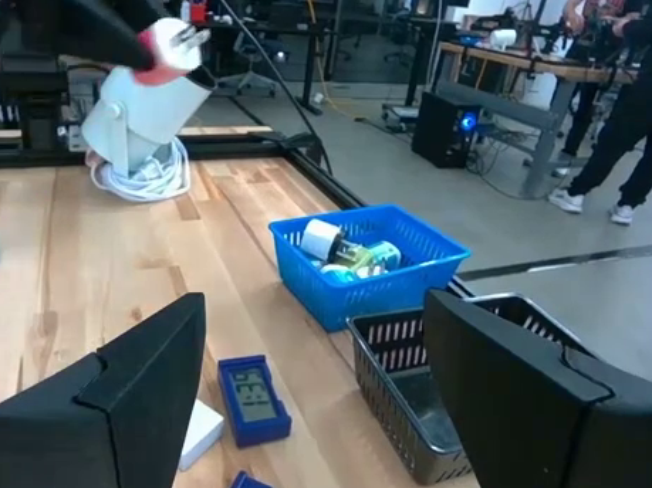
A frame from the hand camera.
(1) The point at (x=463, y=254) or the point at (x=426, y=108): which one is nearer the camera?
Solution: the point at (x=463, y=254)
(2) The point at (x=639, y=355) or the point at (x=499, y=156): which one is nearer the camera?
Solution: the point at (x=639, y=355)
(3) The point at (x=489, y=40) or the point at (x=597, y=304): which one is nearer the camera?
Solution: the point at (x=597, y=304)
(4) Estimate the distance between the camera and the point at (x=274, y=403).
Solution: approximately 0.30 m
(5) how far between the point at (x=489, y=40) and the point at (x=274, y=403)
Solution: approximately 3.36 m
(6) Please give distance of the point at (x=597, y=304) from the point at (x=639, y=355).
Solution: approximately 0.34 m
